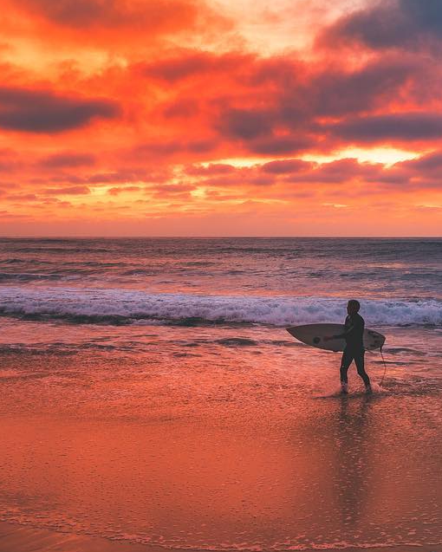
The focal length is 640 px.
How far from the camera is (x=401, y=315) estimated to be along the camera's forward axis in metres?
25.4

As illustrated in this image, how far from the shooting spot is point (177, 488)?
833cm

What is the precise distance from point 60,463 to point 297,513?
3.42 m

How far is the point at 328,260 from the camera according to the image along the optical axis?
213 ft

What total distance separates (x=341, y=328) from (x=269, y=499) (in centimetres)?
1013

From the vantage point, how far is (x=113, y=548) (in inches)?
263

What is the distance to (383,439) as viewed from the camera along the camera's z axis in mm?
10217

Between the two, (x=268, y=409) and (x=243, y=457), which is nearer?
(x=243, y=457)

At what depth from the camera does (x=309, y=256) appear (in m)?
72.9

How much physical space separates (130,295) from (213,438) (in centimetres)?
2064

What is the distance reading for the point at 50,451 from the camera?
31.9 feet

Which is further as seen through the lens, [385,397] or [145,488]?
[385,397]

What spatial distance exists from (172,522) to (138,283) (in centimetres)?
3615

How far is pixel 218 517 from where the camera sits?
744 cm

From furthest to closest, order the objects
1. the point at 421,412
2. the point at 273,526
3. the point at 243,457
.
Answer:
1. the point at 421,412
2. the point at 243,457
3. the point at 273,526

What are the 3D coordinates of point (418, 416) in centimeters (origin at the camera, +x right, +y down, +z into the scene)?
(347, 240, 1148)

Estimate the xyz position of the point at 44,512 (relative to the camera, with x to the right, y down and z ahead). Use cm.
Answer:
(-188, 249, 762)

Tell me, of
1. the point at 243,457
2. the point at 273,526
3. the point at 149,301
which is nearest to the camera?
the point at 273,526

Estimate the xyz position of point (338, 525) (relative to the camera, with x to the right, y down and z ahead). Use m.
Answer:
(1.26, 2.57, 7.18)

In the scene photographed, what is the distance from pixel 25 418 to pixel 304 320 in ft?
49.1

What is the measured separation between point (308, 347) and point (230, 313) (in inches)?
287

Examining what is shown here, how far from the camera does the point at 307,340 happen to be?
17.4 meters

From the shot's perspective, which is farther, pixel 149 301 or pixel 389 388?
pixel 149 301
